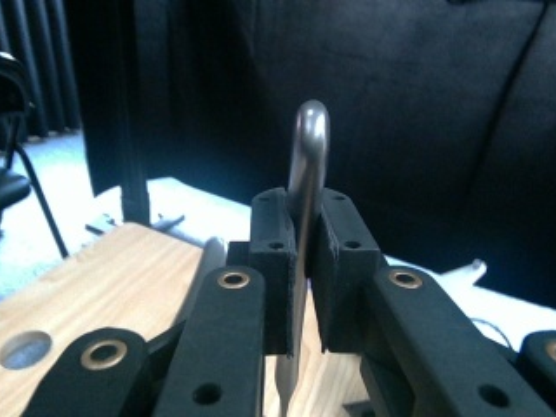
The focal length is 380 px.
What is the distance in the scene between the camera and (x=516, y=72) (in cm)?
96.3

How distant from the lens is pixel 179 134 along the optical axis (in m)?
1.490

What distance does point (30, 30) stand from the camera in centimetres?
186.8

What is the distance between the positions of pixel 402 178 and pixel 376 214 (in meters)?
0.152

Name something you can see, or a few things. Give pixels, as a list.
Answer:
- metal utensil (310,160)

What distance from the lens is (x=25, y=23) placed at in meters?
1.790

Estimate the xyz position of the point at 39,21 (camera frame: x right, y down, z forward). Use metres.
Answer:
(-1.224, -0.959, 1.855)

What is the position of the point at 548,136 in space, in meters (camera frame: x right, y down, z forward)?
(0.695, -0.186, 0.994)

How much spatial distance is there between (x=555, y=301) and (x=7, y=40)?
2499mm

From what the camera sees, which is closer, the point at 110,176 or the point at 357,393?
the point at 357,393

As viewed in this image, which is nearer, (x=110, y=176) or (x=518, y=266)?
(x=518, y=266)

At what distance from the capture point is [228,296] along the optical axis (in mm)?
67

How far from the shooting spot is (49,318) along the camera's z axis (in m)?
0.421

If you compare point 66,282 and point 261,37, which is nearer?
point 66,282

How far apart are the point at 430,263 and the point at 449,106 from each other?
50.9 centimetres

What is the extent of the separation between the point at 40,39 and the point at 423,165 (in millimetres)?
1986

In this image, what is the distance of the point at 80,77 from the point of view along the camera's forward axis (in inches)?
46.99

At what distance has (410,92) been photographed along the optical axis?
107.8 centimetres
